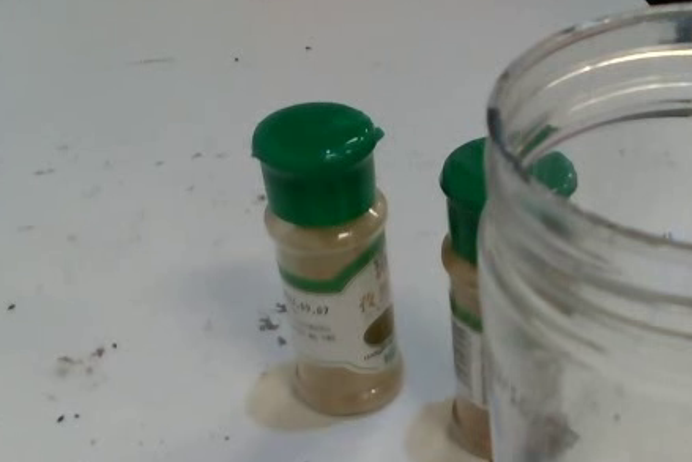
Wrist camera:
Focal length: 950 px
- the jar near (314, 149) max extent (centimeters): 10.7
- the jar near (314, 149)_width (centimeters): 3.3
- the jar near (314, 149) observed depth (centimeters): 27.3
